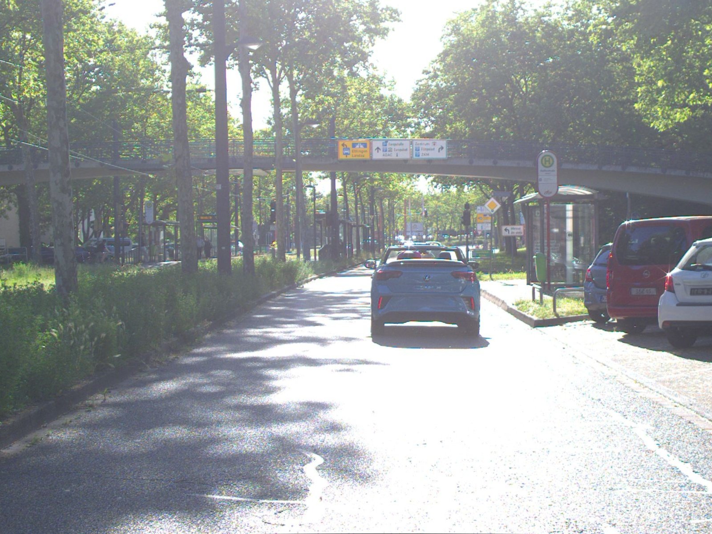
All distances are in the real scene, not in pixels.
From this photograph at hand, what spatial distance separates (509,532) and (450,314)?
50.6 feet

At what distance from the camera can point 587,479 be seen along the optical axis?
9987mm

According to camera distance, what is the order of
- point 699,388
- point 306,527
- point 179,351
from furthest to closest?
point 179,351 > point 699,388 > point 306,527

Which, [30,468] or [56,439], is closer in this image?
[30,468]

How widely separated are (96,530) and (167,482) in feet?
5.42

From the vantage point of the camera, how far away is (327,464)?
1053 cm

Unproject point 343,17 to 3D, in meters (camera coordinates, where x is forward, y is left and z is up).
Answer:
(54.37, 0.46, 8.85)

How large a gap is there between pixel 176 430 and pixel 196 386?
3565 millimetres

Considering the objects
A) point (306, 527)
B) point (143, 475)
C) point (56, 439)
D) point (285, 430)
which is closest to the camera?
point (306, 527)

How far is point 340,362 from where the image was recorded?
19.2m

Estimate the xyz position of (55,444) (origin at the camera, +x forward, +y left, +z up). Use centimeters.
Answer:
(1145, 225, -132)

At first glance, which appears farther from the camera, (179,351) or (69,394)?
(179,351)

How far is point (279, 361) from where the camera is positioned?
63.4 ft

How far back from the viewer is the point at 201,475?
9.96 meters

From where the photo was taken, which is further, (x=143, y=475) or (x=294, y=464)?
(x=294, y=464)

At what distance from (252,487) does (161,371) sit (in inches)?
321

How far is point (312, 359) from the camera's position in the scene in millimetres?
19472

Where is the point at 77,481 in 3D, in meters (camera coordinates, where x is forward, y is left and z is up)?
(9.86, 1.80, -1.37)

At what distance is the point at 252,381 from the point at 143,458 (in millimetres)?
5754

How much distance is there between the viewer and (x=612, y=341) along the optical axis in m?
23.2

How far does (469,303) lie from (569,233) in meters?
20.8

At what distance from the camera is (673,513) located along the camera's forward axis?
28.5ft

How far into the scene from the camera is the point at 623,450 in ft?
37.1
